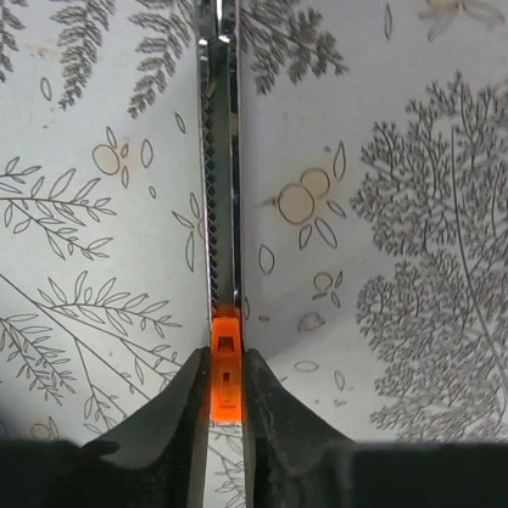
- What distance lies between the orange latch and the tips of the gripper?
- ~0.5 inches
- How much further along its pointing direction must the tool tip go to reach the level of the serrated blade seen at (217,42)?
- ~1.5 inches
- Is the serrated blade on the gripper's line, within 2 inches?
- No
